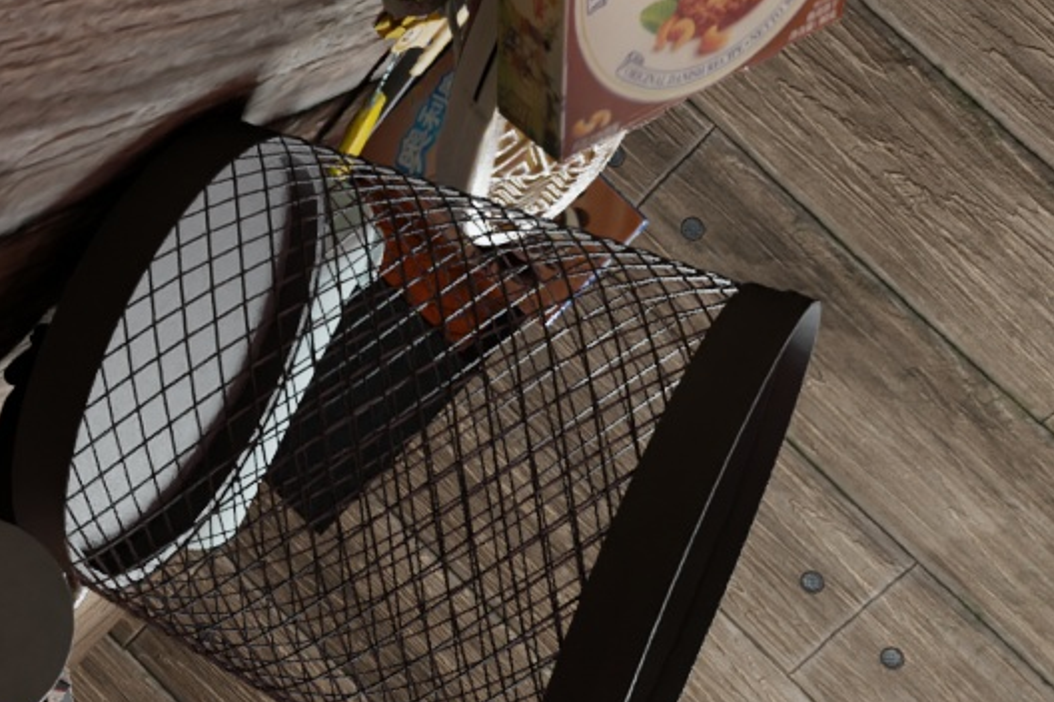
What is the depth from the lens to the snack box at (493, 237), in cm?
105.3
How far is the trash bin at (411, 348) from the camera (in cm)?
108.5
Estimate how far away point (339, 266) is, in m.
0.844
